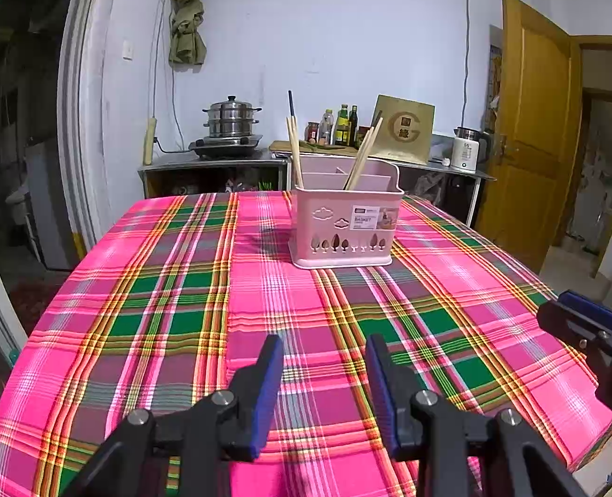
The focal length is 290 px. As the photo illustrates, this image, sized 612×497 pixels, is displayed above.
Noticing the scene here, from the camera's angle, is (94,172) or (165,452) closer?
(165,452)

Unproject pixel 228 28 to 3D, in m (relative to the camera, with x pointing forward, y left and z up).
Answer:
(1.325, 0.485, 1.336)

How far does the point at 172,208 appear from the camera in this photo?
1.942 ft

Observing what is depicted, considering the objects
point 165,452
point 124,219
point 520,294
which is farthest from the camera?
point 124,219

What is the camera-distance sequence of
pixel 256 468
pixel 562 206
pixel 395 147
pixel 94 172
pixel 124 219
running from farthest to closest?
pixel 562 206 > pixel 395 147 > pixel 94 172 > pixel 124 219 > pixel 256 468

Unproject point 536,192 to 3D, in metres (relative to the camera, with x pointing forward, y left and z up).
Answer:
(1.434, -1.501, 0.400)

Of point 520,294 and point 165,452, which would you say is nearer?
point 165,452

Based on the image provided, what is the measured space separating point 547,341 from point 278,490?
1.113ft

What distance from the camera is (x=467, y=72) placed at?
1.435 metres

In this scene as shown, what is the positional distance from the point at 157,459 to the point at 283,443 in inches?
5.66

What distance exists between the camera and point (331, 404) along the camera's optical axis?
203 millimetres

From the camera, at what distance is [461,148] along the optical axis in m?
1.269

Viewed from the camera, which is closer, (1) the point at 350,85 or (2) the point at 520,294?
(2) the point at 520,294

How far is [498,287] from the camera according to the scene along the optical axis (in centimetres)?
36.1

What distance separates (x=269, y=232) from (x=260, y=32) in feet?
5.075

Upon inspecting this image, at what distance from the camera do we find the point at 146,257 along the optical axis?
39.8 cm

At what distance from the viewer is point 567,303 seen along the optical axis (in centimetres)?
12.2

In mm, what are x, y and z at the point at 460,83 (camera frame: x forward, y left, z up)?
(1476, -987, 1109)

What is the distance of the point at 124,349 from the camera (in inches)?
9.23

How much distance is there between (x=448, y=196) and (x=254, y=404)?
74.75 inches

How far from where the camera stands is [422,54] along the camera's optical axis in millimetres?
1409

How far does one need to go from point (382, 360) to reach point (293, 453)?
0.131 metres

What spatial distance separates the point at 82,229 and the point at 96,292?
3.321 feet
